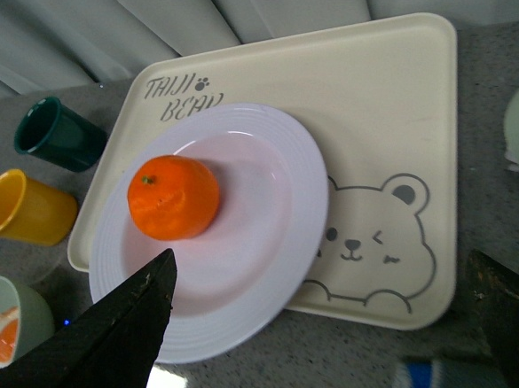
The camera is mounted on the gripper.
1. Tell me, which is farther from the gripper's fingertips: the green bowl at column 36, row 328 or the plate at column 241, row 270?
green bowl
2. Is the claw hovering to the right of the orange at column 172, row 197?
Yes.
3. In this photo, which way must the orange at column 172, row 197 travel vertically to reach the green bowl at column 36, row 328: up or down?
down
